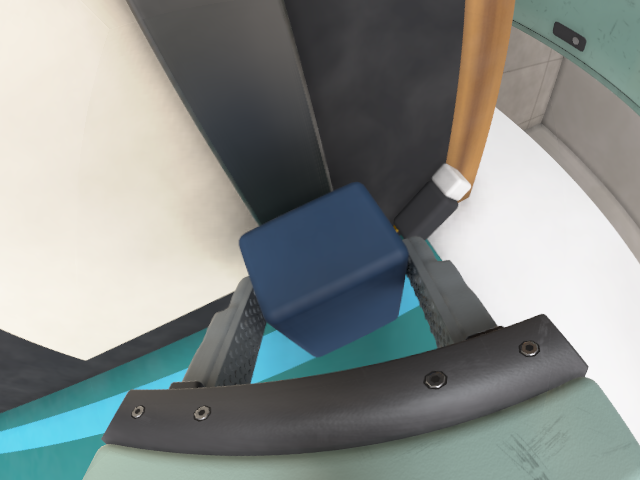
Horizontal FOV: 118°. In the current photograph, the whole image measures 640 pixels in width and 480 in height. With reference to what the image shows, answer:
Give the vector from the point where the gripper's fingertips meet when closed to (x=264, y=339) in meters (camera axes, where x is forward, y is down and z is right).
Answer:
(0.106, 0.069, -0.054)

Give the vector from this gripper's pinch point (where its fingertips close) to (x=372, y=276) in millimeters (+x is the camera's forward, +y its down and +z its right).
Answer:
(-37, -3, 13)

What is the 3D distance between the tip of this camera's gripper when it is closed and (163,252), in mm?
97

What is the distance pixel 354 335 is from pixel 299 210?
3.39 inches

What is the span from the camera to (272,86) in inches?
4.05

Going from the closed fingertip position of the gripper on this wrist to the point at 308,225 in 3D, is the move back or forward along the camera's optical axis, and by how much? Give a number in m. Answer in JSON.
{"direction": "back", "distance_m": 0.024}

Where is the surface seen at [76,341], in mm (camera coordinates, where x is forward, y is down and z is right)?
(190, 83, -198)

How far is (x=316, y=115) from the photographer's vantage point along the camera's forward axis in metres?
0.14

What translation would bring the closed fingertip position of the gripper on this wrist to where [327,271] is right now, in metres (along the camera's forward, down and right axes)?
(-0.036, -0.005, -0.004)

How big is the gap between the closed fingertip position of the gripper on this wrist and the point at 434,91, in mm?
119

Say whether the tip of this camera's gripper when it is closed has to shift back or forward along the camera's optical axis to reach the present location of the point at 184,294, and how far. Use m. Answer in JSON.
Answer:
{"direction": "forward", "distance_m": 0.052}

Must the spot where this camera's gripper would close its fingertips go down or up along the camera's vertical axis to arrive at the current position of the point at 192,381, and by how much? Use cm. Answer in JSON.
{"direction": "down", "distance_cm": 2.6}

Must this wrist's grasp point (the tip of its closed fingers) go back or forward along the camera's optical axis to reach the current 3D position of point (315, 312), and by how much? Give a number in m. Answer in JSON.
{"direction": "back", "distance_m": 0.033}

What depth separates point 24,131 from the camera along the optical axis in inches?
2.95

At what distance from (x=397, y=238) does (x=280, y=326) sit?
5.6cm

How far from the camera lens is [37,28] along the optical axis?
0.174 ft

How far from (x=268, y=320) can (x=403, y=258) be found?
0.06 m

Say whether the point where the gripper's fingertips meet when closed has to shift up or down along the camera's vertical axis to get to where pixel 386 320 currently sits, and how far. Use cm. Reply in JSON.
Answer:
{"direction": "down", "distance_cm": 3.1}

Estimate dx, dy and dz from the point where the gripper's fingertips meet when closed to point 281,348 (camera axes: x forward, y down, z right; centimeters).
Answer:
(9.9, 7.4, -3.9)

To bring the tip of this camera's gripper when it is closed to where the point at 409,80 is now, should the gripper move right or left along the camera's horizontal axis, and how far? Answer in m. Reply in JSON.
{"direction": "right", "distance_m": 0.041}
